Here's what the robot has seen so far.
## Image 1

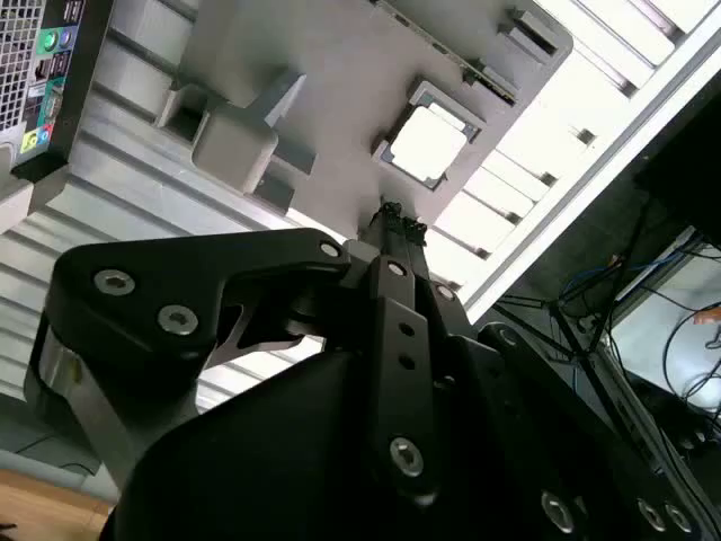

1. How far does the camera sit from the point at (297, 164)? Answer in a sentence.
The image puts the point at (297, 164) at a depth of 305mm.
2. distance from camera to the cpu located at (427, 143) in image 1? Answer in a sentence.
The cpu located at (427, 143) in image 1 sits 313mm from the camera.
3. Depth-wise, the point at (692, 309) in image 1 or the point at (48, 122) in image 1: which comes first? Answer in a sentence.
Of the point at (692, 309) in image 1 and the point at (48, 122) in image 1, the lower depth value goes to the point at (48, 122) in image 1.
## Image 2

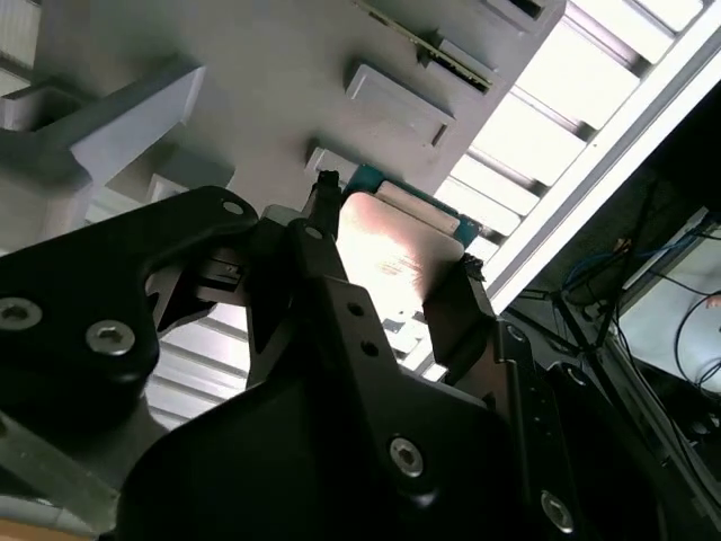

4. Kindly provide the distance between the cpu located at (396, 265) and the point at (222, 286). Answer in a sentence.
The cpu located at (396, 265) and the point at (222, 286) are 60mm apart.
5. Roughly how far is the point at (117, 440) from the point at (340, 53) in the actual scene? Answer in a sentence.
The distance of the point at (117, 440) from the point at (340, 53) is about 209mm.
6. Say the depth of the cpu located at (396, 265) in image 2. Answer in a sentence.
As far as I can tell, the cpu located at (396, 265) in image 2 is 144mm from the camera.
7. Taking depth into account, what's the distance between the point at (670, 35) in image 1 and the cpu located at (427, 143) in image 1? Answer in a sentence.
The estimated distance from the cpu located at (427, 143) in image 1 to the point at (670, 35) in image 1 is 174mm.
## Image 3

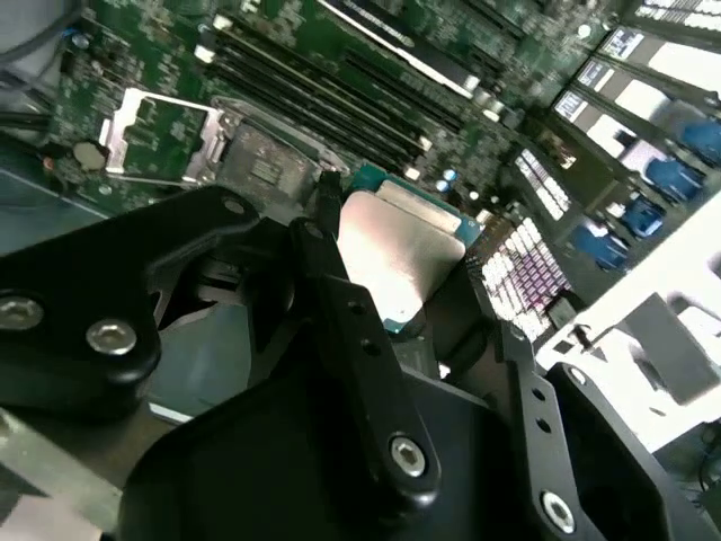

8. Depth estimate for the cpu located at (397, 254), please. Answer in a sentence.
The cpu located at (397, 254) has a depth from the camera of 146mm.
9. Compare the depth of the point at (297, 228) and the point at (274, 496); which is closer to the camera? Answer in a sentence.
Of the point at (297, 228) and the point at (274, 496), nearest the camera position is the point at (274, 496).
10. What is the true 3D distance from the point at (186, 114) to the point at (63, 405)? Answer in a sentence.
The point at (186, 114) and the point at (63, 405) sit about 281mm from each other.
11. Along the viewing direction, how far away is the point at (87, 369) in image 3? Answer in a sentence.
As far as I can tell, the point at (87, 369) in image 3 is 58mm from the camera.
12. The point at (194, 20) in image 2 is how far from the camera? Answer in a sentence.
The estimated depth of the point at (194, 20) in image 2 from the camera is 214mm.
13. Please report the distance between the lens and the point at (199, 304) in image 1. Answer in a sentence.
Looking through the camera, the point at (199, 304) in image 1 is about 79mm away.
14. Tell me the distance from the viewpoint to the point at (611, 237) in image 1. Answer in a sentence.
Looking through the camera, the point at (611, 237) in image 1 is about 1311mm away.
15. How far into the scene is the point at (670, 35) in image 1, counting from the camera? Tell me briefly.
The depth of the point at (670, 35) in image 1 is 293mm.
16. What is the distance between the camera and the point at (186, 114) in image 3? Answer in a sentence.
The estimated depth of the point at (186, 114) in image 3 from the camera is 300mm.
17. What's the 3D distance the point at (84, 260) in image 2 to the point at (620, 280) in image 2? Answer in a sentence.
As the crow flies, the point at (84, 260) in image 2 to the point at (620, 280) in image 2 is 1238mm.
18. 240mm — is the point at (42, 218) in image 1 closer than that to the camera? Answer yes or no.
No
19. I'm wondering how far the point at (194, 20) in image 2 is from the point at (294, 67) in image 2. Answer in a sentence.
Taking depth into account, the point at (294, 67) in image 2 and the point at (194, 20) in image 2 are 52mm apart.
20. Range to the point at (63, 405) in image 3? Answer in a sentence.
The camera depth at the point at (63, 405) in image 3 is 59mm.
